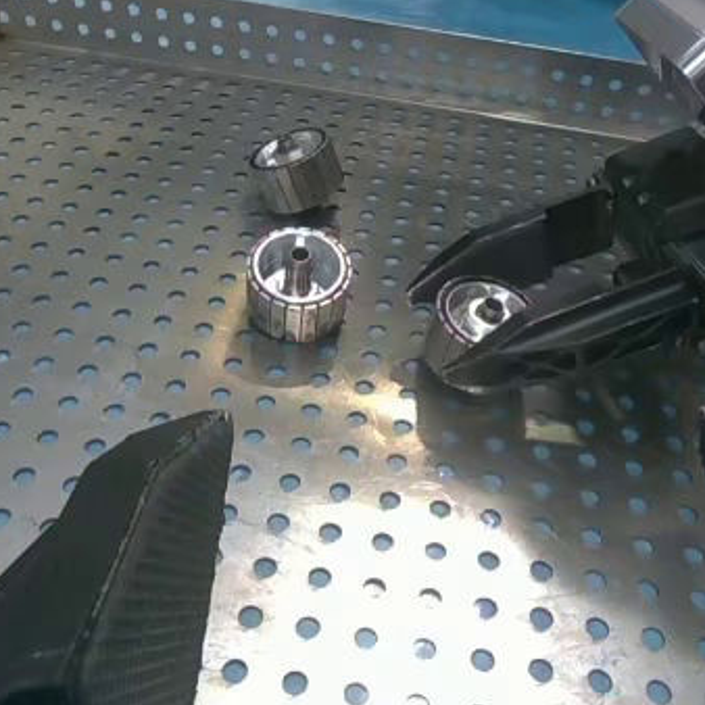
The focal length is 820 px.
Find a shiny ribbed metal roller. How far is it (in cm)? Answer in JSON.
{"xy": [299, 270], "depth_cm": 27.1}
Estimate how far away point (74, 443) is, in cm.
24.0
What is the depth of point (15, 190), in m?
0.334
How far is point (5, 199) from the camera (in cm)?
33.1
